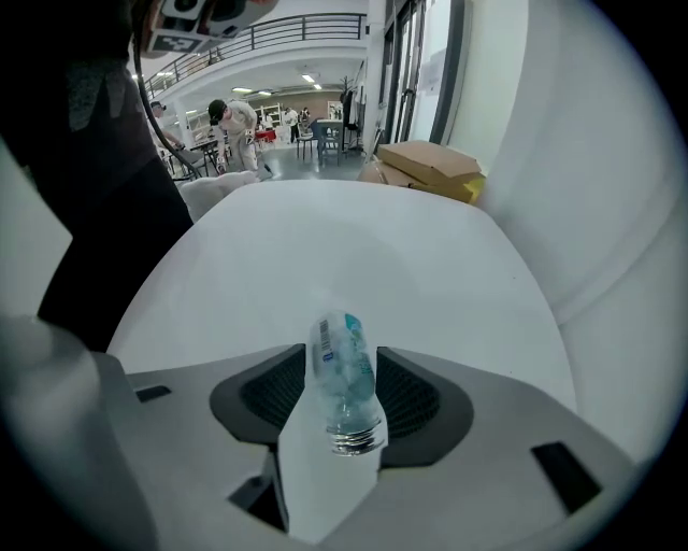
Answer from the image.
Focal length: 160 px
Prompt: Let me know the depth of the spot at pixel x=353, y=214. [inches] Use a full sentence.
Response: The spot at pixel x=353, y=214 is at a depth of 9.7 in.

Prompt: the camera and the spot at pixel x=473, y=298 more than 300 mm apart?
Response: No.

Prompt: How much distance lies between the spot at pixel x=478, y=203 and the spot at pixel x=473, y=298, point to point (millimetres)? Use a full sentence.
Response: The Euclidean distance from the spot at pixel x=478, y=203 to the spot at pixel x=473, y=298 measures 381 mm.

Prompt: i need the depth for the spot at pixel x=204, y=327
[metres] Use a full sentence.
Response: The camera sees the spot at pixel x=204, y=327 at a depth of 0.118 m.

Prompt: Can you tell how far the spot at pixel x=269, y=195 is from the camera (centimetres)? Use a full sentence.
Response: In this image, the depth of the spot at pixel x=269, y=195 is roughly 29.2 cm.

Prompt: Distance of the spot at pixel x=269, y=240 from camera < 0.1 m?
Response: No.

